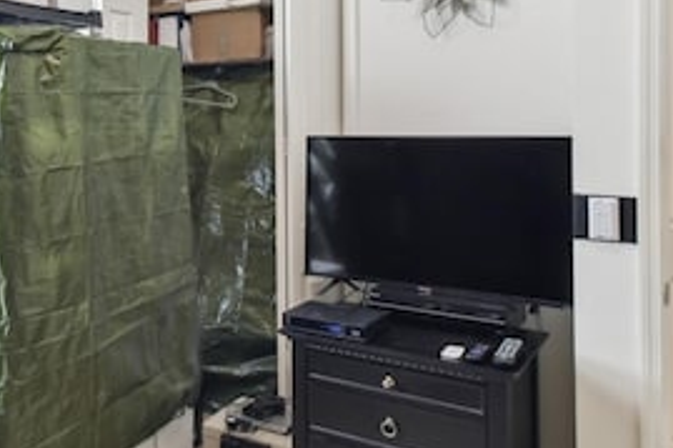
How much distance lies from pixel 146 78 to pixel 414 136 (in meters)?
0.96

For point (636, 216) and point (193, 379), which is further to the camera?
point (193, 379)

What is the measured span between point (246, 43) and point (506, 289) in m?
1.45

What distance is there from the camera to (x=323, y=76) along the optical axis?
278 centimetres

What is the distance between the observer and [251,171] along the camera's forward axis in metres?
3.23

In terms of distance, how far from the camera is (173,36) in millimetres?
3154

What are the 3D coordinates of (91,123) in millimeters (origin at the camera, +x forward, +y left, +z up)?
(2281, 809, 328)

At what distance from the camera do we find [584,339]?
2.24 meters

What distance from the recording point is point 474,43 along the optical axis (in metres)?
2.56

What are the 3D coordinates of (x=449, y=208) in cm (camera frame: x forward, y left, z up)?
(243, -34, 6)

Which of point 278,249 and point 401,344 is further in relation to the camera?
point 278,249

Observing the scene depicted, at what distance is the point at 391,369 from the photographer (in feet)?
7.43

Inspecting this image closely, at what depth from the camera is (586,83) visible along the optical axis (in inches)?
84.3

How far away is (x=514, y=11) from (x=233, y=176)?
1398 millimetres

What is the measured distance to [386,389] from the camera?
7.47ft

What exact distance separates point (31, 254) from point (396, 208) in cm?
118

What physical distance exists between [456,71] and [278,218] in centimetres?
84

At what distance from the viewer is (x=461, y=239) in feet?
7.97

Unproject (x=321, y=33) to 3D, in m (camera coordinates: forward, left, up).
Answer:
(2.75, 0.06, 0.74)

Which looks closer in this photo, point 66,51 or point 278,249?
point 66,51

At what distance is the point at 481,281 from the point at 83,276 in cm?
125
